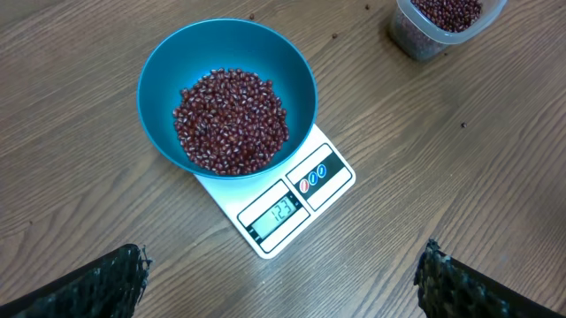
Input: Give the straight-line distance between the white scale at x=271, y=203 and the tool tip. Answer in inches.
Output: roughly 9.2 in
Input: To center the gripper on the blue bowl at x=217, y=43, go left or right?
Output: left
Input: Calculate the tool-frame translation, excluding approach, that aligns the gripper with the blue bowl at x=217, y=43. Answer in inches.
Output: left: 2.9 in, then up: 1.9 in
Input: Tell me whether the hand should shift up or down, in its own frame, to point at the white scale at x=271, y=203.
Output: down
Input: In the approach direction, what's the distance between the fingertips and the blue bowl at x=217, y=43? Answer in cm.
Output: roughly 26.7 cm
